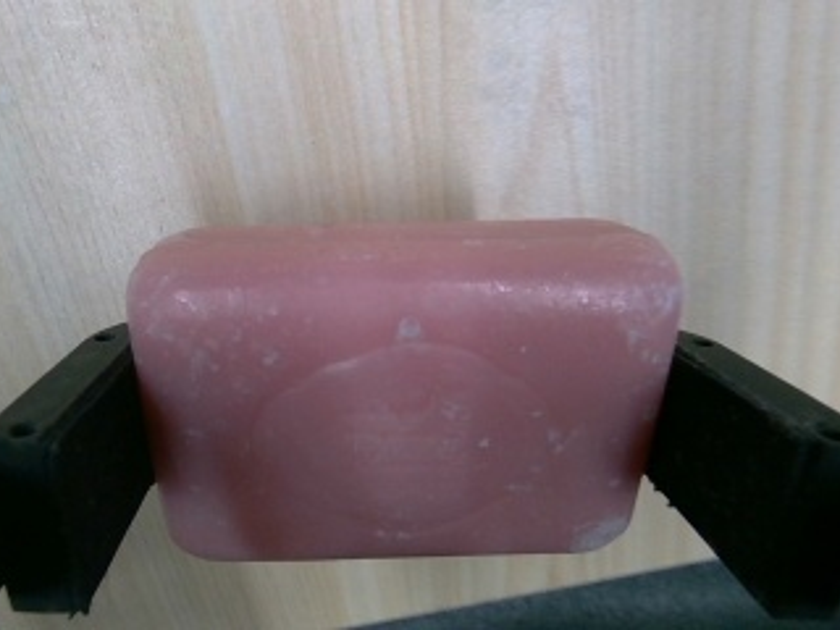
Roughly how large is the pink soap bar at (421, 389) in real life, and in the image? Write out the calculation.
True size ≈ 7.2 cm
Edge pixels: (144, 396), (661, 383)
Apparent size = √((661 − 144)² + (396 − 383)²) = 517 px
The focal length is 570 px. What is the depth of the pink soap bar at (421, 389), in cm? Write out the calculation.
Distance from the camera = focal length × true size / apparent size = 570 × 7.2 / 517 = 7.9 cm
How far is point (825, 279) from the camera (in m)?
0.137
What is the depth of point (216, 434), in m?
0.081
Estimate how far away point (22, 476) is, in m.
0.063
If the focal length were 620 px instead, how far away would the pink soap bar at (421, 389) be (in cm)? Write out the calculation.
Distance from the camera = focal length × true size / apparent size = 620 × 7.2 / 517 = 8.6 cm
